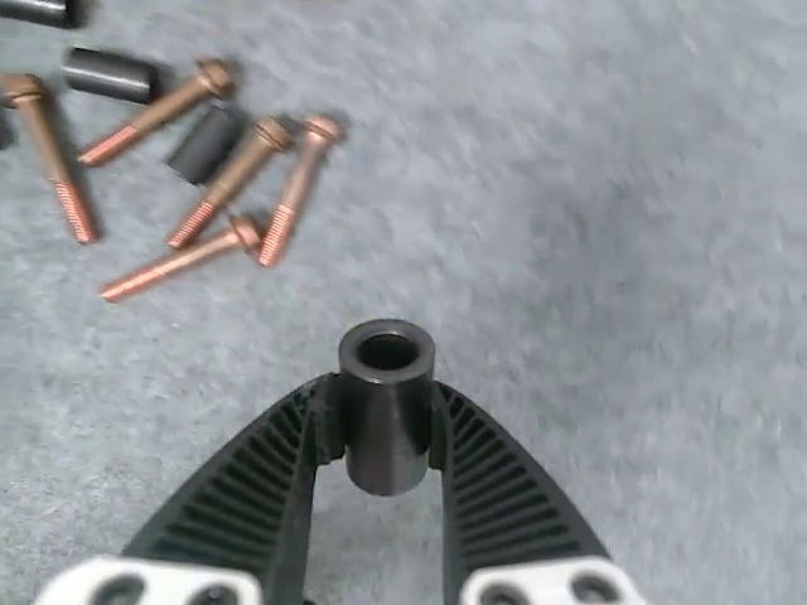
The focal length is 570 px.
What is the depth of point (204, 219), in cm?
26.2
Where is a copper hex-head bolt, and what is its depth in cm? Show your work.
Position in the image: (214, 81)
Edges: (87, 147), (229, 69)
Size in the image = √((229 − 87)² + (147 − 69)²) = 162 px
Physical size ≈ 7.2 cm
Distance = focal length × physical size ÷ size in the image = 570 × 7.2 ÷ 162 = 25.3 cm
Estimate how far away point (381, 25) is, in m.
0.28
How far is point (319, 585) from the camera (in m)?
0.28
